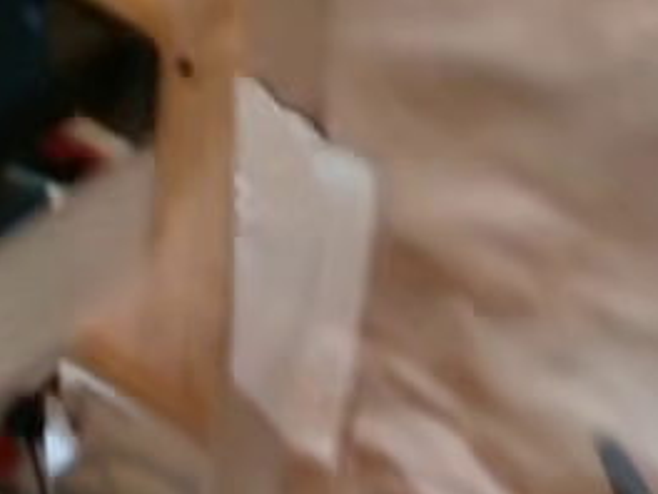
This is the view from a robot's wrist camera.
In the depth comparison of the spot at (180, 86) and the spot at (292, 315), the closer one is the spot at (292, 315).
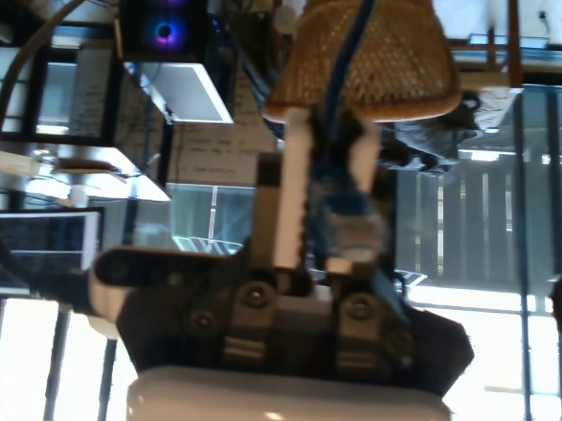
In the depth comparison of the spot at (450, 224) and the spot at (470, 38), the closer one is the spot at (470, 38).
